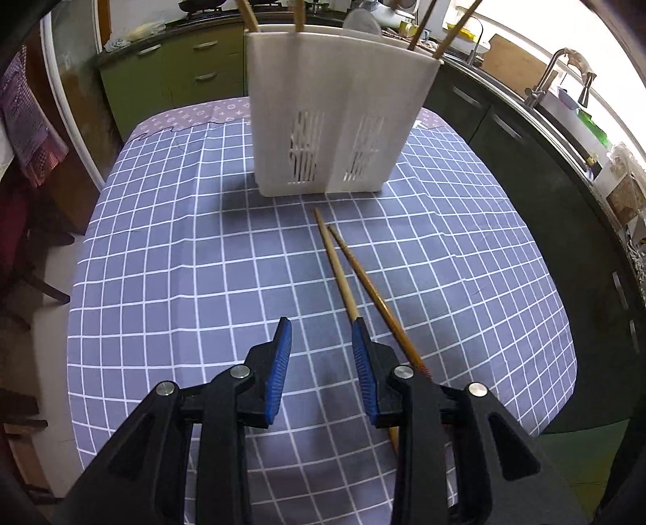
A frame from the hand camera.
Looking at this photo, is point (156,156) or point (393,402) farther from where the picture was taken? point (156,156)
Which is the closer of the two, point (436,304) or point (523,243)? point (436,304)
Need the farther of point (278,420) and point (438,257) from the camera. point (438,257)
